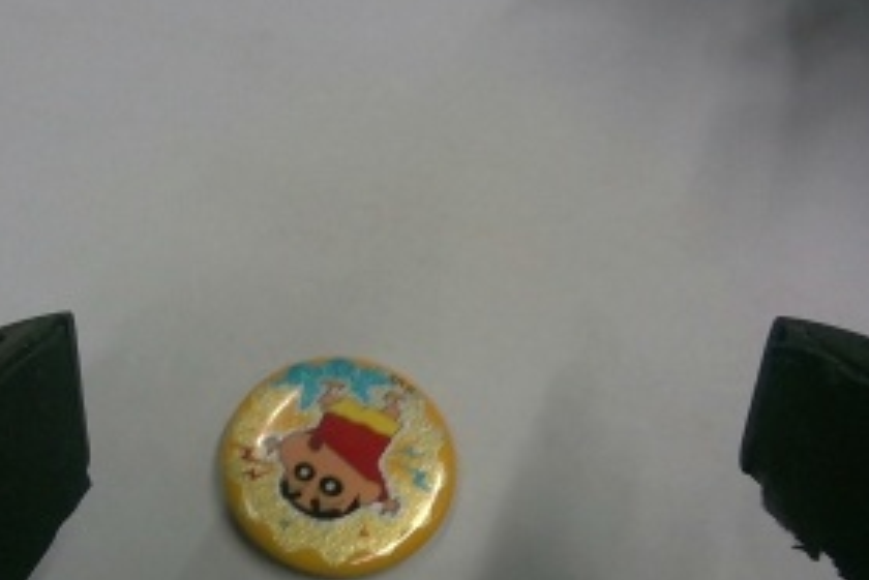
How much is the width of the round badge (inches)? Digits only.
1.7
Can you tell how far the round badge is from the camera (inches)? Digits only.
5.0
